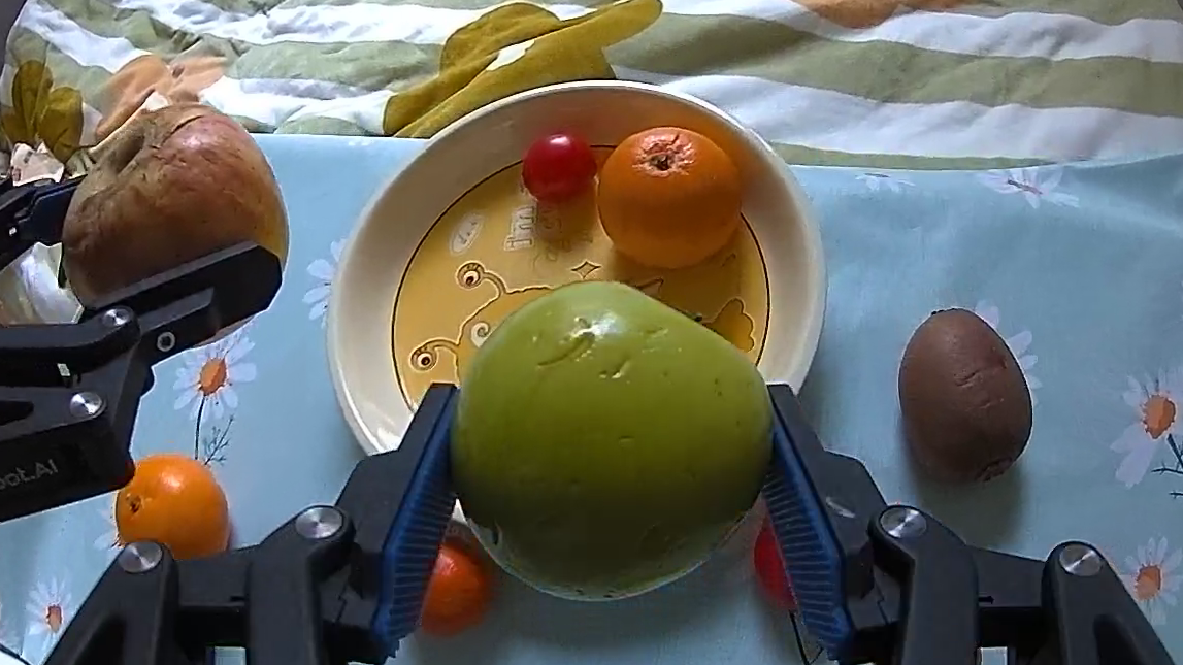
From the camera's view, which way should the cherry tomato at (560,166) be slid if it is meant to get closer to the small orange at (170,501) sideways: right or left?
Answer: left
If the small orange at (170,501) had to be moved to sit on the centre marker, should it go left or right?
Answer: right
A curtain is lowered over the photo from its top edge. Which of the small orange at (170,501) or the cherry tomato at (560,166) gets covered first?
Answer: the cherry tomato
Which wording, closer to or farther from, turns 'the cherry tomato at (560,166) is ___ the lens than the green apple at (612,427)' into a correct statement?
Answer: farther from
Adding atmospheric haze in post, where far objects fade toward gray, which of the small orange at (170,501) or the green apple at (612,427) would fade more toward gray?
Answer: the small orange
